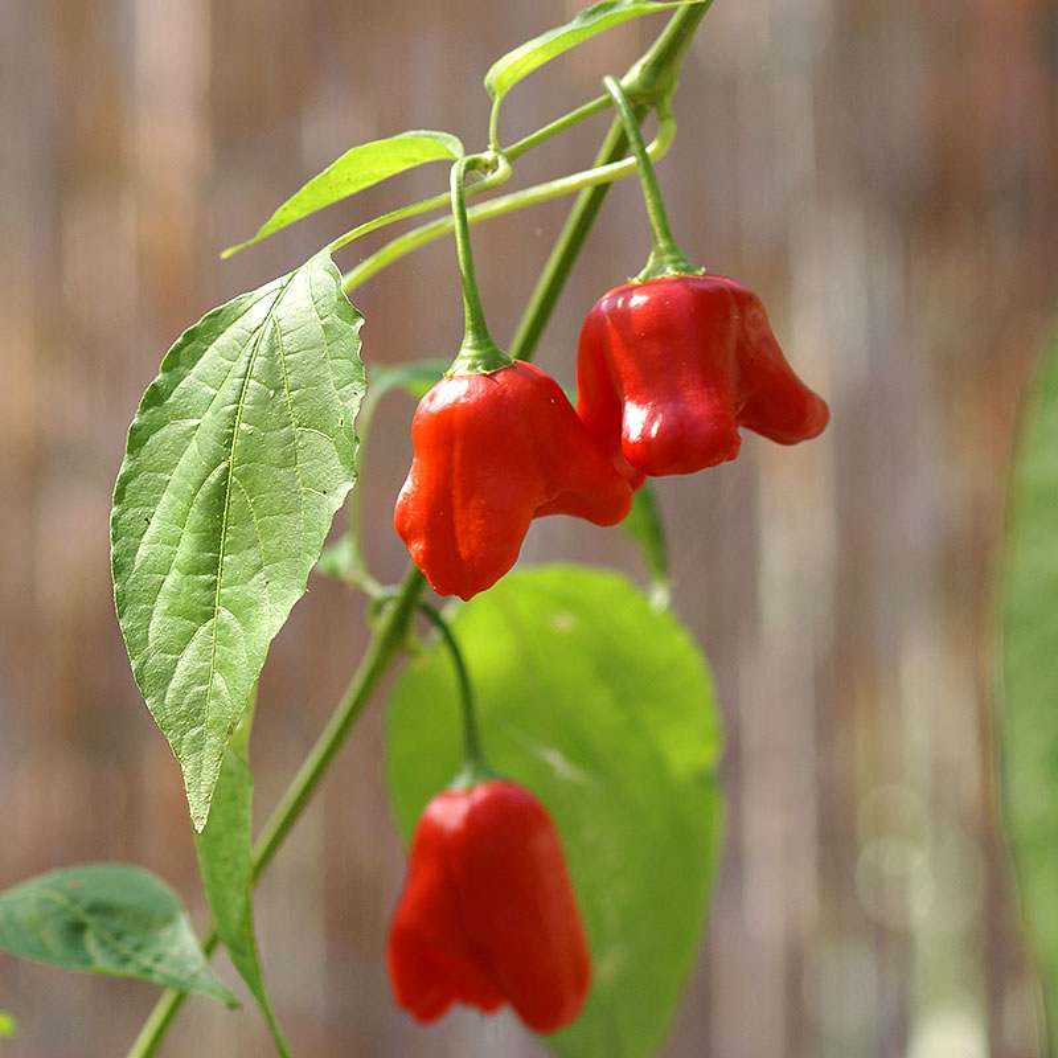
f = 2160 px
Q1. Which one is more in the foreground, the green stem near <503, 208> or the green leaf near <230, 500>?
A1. green leaf

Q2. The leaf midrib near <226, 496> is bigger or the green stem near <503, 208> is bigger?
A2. leaf midrib

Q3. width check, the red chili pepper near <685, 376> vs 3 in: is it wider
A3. No

